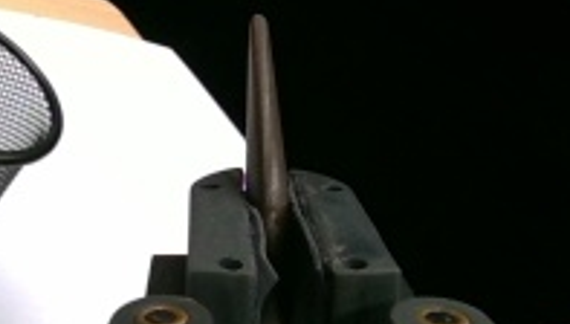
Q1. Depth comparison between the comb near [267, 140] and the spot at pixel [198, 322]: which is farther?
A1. The comb near [267, 140]

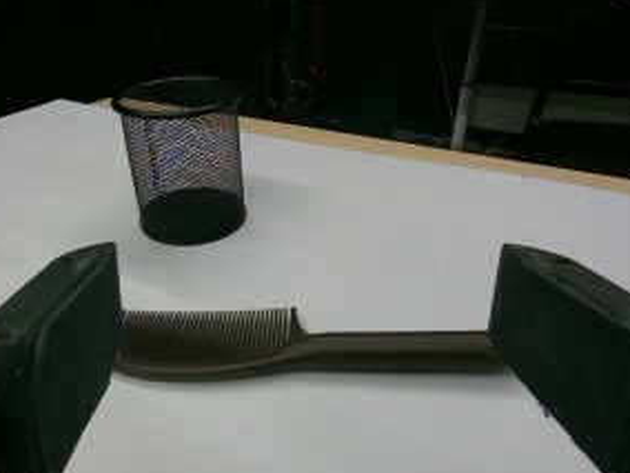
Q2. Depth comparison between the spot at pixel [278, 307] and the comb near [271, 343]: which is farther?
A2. The spot at pixel [278, 307]

